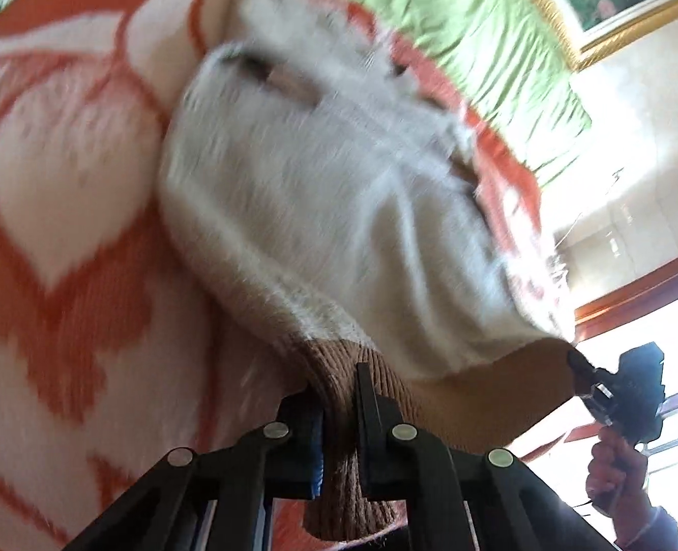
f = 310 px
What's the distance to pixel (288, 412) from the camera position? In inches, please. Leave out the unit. 3.6
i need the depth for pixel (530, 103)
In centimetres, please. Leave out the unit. 65.8
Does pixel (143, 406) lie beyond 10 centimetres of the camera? Yes
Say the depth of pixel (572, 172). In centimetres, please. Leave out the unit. 91.3
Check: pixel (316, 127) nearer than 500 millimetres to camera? Yes
